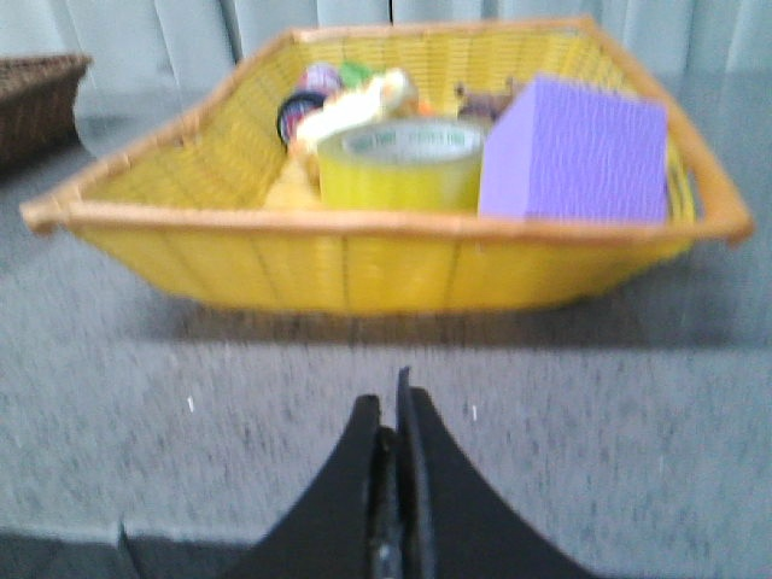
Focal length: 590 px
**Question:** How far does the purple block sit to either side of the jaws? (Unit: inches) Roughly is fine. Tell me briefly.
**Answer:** Close to 3 inches to the right.

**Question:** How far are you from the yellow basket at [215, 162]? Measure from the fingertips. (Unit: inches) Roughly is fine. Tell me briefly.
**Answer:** About 12 inches straight-line.

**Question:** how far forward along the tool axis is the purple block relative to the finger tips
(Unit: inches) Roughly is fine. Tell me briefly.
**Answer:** Roughly 6 inches ahead of the tips.

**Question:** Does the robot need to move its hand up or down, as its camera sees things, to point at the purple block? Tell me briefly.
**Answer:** Up from the camera's view.

